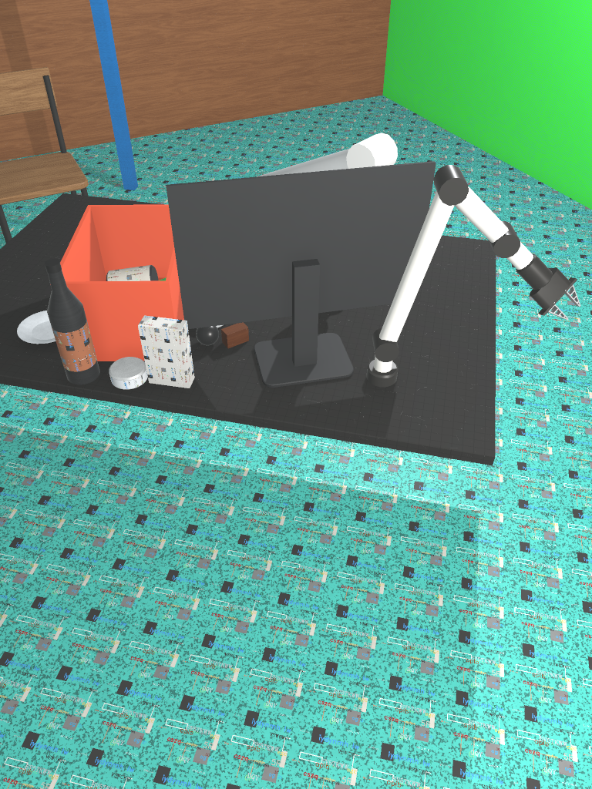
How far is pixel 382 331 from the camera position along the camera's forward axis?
1.436m

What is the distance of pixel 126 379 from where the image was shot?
1.479 meters

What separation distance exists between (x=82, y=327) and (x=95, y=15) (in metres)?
2.706

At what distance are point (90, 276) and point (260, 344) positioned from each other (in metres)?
0.490

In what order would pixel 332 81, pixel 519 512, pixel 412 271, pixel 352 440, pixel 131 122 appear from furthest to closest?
pixel 332 81 > pixel 131 122 > pixel 519 512 > pixel 352 440 > pixel 412 271

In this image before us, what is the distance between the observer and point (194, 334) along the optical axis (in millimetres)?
1662

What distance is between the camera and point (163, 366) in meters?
1.475

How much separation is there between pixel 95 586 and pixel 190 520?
0.356 m

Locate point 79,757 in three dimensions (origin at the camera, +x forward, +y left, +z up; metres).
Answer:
(1.617, 0.538, -0.899)

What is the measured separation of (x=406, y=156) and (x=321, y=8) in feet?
4.313

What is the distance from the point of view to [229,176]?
163.14 inches

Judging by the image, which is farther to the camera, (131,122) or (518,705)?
(131,122)

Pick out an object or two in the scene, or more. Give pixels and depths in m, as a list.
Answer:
- ball [207, 335]: 1.587 m
- box [166, 351]: 1.443 m

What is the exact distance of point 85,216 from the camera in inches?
65.56

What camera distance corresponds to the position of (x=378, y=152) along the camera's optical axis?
1412 millimetres

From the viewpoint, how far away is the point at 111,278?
1698 mm

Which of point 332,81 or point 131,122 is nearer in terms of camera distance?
point 131,122

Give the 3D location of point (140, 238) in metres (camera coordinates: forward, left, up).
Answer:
(1.770, 0.421, 0.423)
